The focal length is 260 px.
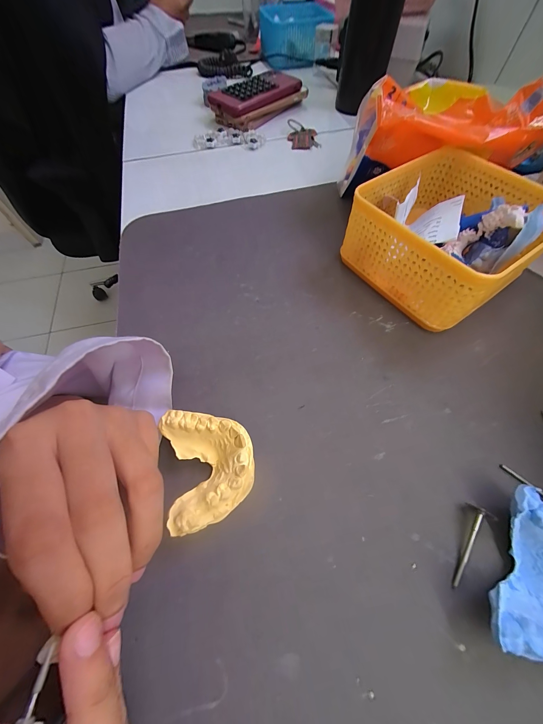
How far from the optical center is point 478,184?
0.239 m

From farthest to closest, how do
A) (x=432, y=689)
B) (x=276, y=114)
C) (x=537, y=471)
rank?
(x=276, y=114) > (x=537, y=471) > (x=432, y=689)

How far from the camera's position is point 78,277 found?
1373mm

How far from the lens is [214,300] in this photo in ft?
0.804

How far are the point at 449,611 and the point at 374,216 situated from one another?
0.257 meters

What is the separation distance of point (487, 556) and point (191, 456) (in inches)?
7.22

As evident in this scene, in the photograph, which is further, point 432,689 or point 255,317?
point 255,317

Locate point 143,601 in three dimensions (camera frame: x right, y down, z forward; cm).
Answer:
(-7.1, 13.2, 14.1)

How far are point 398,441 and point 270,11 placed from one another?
79.9 cm

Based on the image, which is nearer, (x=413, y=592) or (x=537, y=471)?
(x=413, y=592)

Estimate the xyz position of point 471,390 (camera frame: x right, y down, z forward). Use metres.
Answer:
(0.153, 0.022, 0.196)

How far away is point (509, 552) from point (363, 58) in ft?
2.017

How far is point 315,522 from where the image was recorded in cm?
15.9

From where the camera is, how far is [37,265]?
1361 mm

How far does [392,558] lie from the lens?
148mm

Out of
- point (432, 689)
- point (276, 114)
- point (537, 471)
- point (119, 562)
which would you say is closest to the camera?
point (119, 562)

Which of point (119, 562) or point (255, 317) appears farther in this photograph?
point (255, 317)

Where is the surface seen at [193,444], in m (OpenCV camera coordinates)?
(-0.052, 0.055, 0.169)

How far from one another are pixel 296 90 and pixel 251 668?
669 mm

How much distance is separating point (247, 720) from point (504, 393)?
24.9 cm

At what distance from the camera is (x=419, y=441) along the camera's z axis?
0.180 m

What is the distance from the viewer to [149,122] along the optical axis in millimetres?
543

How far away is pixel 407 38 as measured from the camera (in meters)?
0.376
